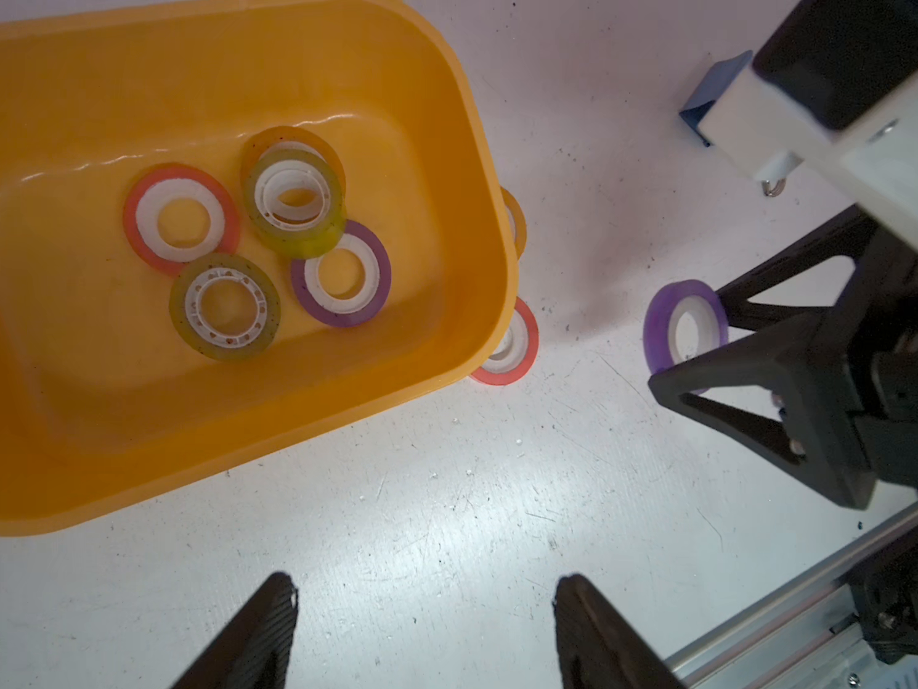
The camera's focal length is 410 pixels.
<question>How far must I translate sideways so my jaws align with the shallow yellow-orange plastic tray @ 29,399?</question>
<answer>left 18.7cm</answer>
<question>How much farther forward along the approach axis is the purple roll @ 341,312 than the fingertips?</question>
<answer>~15.2cm</answer>
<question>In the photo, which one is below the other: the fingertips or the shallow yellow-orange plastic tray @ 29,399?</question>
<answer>the fingertips</answer>
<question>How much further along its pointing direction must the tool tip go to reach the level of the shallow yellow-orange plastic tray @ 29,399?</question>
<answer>~10.6cm</answer>
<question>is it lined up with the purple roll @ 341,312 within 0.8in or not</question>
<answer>no</answer>
